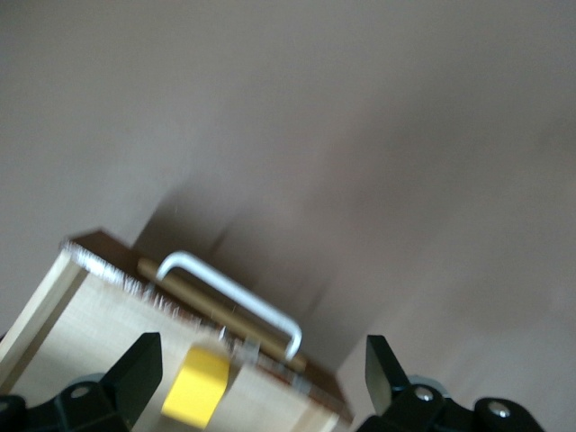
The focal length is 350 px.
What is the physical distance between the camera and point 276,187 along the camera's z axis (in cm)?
49.5

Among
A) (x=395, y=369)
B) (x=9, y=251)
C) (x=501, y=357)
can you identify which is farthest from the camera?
(x=501, y=357)

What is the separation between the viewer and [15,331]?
13.32 inches

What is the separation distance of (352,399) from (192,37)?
0.586 m

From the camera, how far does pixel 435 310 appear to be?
0.541 metres

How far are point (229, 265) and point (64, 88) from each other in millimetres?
323

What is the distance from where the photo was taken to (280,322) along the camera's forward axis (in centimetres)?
36.6

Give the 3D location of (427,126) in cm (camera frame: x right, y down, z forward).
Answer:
(19.5, -13.0, 49.4)

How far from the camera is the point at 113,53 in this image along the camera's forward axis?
1.487 ft

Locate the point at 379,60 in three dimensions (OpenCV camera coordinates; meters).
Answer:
(0.122, -0.215, 0.476)

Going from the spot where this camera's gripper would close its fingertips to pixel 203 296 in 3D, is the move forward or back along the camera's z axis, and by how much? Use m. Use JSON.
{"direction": "forward", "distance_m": 0.207}

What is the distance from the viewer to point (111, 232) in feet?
1.607

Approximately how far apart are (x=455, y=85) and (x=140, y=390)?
525 millimetres

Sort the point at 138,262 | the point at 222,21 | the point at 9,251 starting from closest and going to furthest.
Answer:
the point at 138,262 < the point at 222,21 < the point at 9,251

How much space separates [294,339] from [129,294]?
18.8 centimetres

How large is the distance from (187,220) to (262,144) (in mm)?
151

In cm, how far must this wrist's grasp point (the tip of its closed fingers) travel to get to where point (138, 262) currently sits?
23.9

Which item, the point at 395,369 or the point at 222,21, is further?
the point at 222,21

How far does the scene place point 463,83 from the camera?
0.488 m

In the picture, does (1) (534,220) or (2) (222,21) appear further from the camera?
(1) (534,220)

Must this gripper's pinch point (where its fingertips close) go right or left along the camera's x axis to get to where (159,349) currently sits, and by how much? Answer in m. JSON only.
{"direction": "left", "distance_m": 0.045}

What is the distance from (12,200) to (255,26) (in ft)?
1.336

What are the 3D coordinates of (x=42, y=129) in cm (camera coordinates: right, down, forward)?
(-33.2, -11.8, 46.3)

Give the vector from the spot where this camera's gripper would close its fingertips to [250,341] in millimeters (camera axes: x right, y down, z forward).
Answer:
(-29, 65, 185)

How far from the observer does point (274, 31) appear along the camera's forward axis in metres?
0.461

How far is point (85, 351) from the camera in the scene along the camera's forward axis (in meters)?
0.387

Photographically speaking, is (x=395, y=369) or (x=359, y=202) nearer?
(x=395, y=369)
